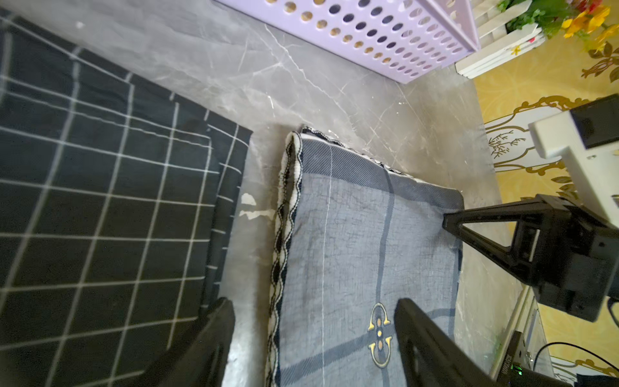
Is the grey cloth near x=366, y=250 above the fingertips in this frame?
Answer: yes
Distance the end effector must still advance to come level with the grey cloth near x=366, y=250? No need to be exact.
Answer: ~3in
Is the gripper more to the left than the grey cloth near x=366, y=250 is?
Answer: yes
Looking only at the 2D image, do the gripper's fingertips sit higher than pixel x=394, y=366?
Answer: yes
